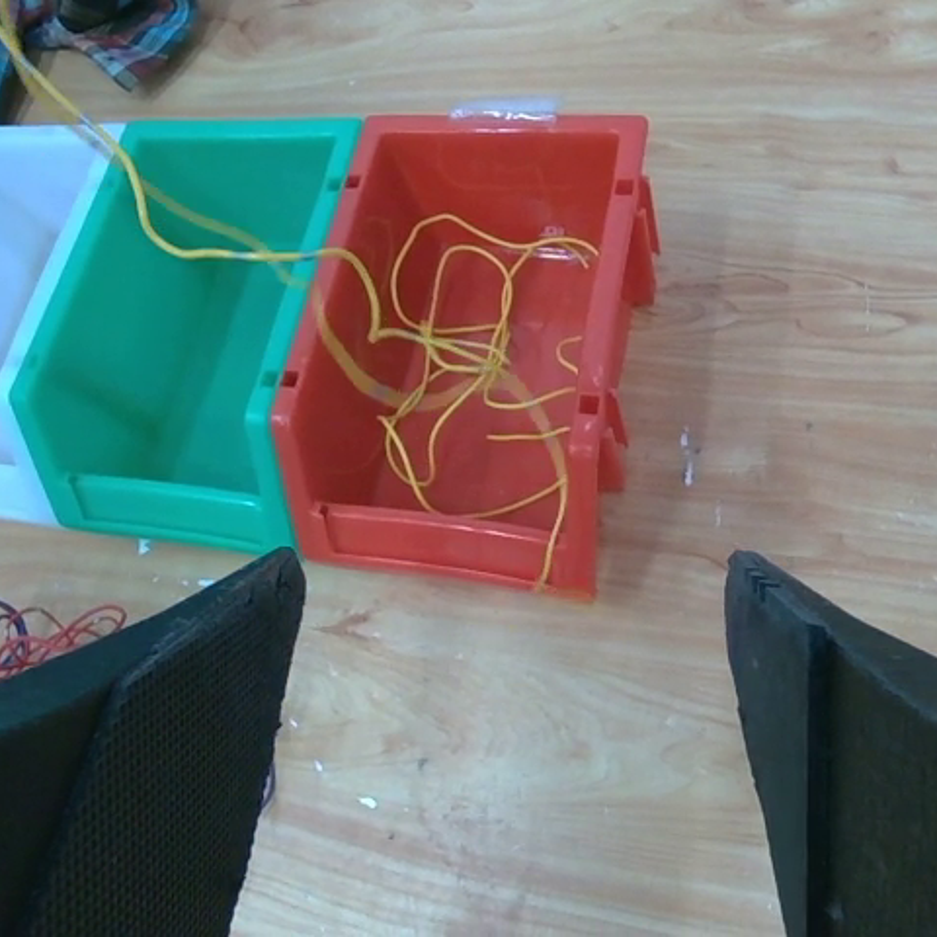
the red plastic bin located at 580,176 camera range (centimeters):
34.3
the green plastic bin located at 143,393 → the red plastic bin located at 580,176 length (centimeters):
22.8
